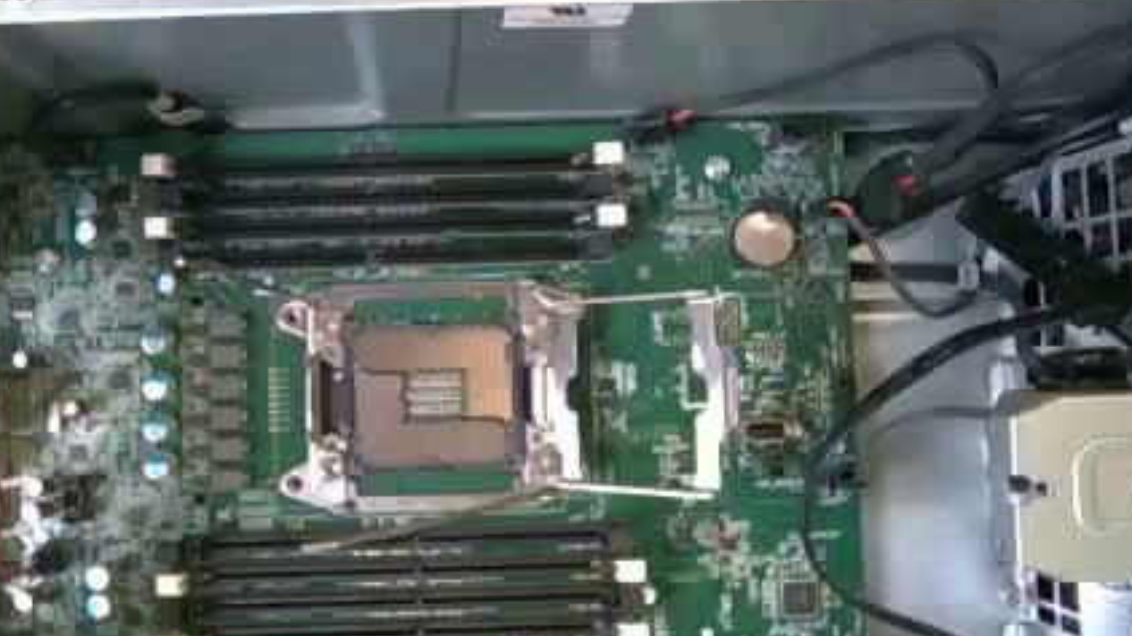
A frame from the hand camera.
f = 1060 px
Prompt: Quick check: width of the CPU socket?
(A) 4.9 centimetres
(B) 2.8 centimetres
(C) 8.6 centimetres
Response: C

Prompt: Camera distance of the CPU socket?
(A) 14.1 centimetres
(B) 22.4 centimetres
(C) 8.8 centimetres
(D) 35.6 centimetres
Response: D

